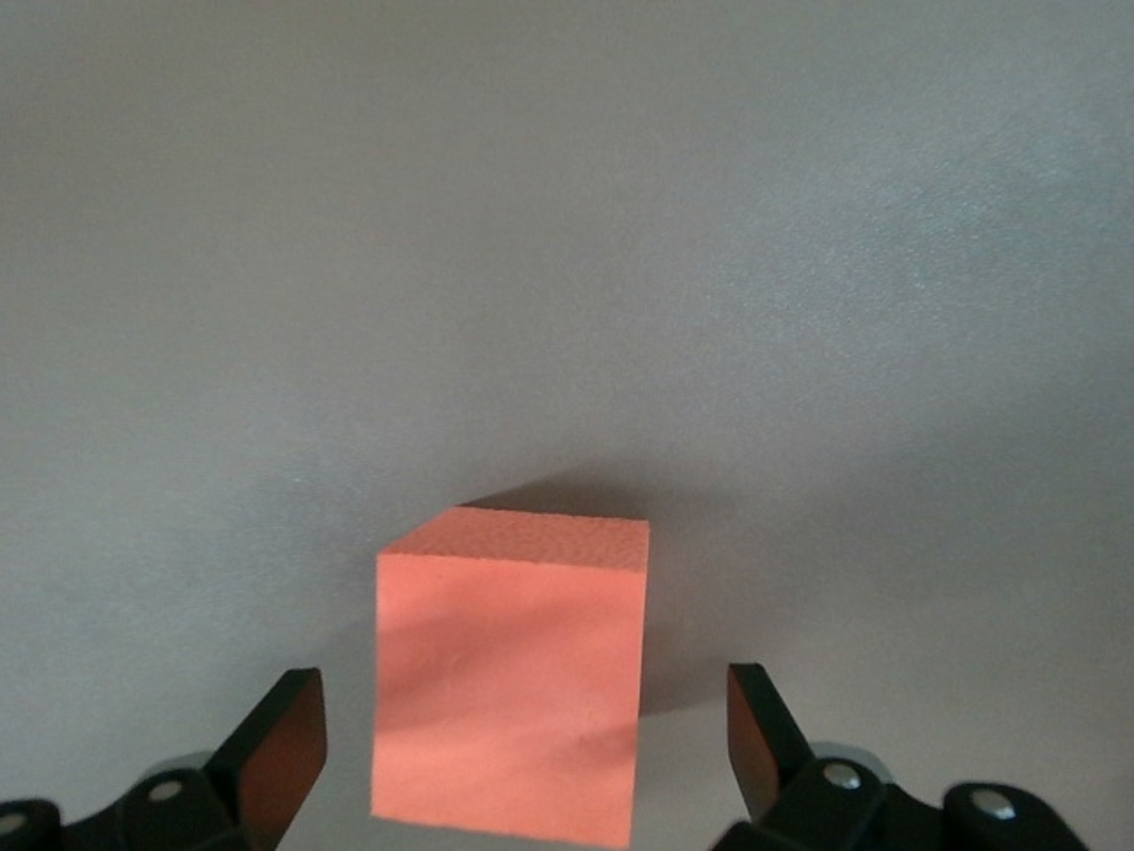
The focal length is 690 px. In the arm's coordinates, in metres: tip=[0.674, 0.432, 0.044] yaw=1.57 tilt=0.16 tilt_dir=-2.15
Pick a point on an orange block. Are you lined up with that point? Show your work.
Orange block: pixel (509, 610)
Going straight down, the gripper lands at: (526, 677)
Offset right in the picture: about 0.001 m
Offset up in the picture: about 0.022 m
Picture right, in the arm's axes = (cos(yaw), sin(yaw)) = (cos(1.57), sin(1.57)) = (0.001, 1.000)
Picture up, in the arm's axes = (-sin(yaw), cos(yaw)) = (-1.000, 0.001)
Move = offset right * picture right + offset up * picture up = 0.001 * (0.001, 1.000) + 0.022 * (-1.000, 0.001) = (-0.022, 0.001) m
New position = tip + move = (0.674, 0.432) + (-0.022, 0.001) = (0.652, 0.433) m
Length of the move = sqrt((-0.022)^2 + 0.001^2) = 0.022 m
Lined up (within 0.02 m)? 0.022 >= 0.02, so no
